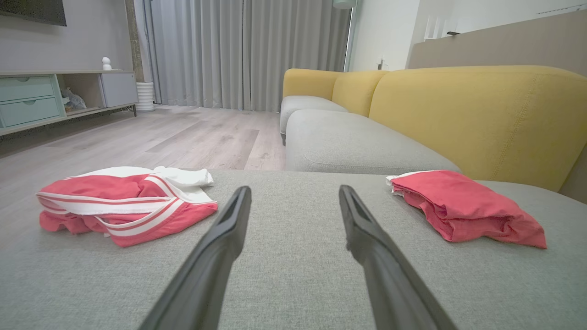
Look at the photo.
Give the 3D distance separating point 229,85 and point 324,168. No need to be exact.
approximately 331 cm
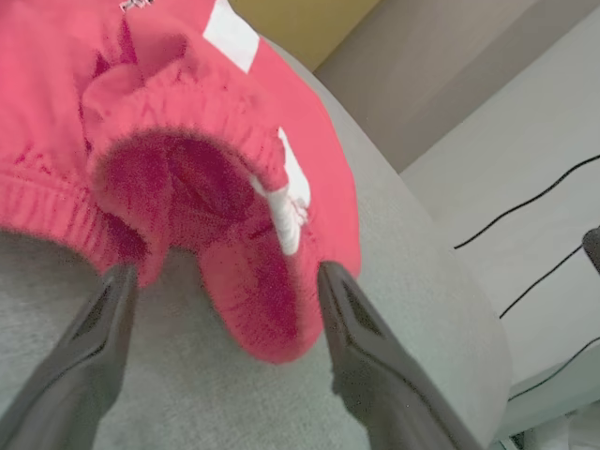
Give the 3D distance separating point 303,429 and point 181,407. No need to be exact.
approximately 7 cm
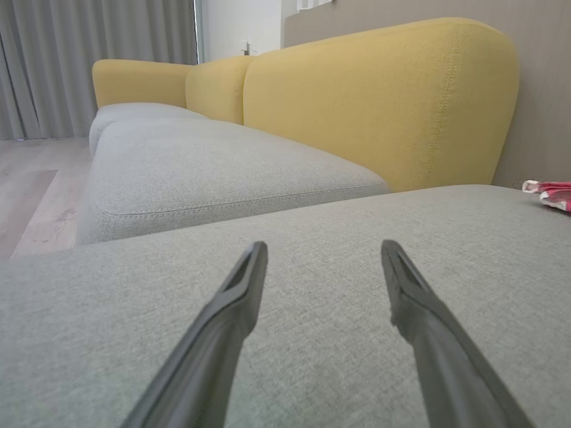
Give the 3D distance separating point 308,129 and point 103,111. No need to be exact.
approximately 141 cm
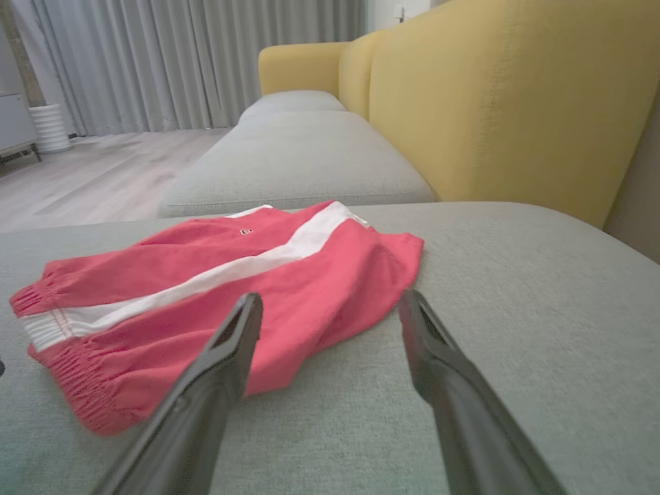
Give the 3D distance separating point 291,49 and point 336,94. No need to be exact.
approximately 46 cm
